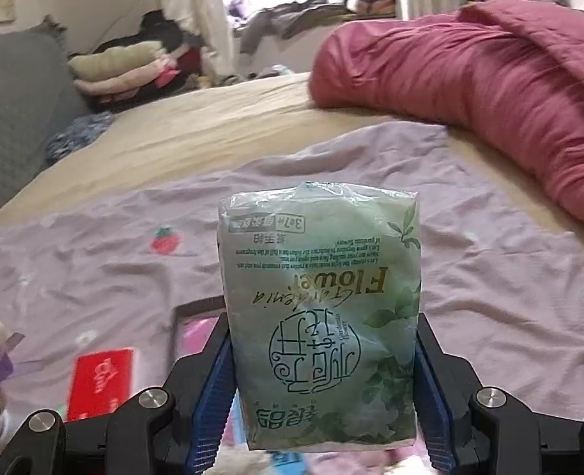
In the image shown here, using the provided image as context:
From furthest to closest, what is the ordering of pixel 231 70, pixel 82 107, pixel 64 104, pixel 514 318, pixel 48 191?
pixel 231 70
pixel 82 107
pixel 64 104
pixel 48 191
pixel 514 318

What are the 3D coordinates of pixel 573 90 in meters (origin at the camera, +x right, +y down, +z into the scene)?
(0.451, -0.235, 0.485)

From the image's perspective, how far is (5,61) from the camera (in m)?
1.144

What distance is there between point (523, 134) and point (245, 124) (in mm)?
832

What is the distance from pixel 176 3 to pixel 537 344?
2908 millimetres

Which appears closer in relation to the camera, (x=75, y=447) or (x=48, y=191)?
(x=75, y=447)

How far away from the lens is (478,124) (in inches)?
30.33

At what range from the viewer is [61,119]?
59.83 inches

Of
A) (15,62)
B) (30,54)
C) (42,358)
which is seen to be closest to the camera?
(42,358)

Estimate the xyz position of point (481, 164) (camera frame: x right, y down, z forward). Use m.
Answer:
(0.387, -0.148, 0.732)

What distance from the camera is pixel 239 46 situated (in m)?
2.709

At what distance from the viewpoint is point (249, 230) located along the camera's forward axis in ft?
0.322

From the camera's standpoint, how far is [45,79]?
1.433m

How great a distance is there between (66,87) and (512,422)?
2.083 metres

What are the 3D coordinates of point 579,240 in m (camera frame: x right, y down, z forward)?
(0.419, 0.010, 0.468)

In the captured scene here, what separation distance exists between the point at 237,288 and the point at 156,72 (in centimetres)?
204.8

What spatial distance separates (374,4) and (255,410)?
3.233 meters

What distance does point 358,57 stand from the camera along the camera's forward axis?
1064mm

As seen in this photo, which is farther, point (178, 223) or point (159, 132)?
point (159, 132)

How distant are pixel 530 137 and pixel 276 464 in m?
0.621

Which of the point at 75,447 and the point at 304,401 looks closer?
the point at 75,447

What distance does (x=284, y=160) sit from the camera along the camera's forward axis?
2.614 feet

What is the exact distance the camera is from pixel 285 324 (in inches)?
3.86
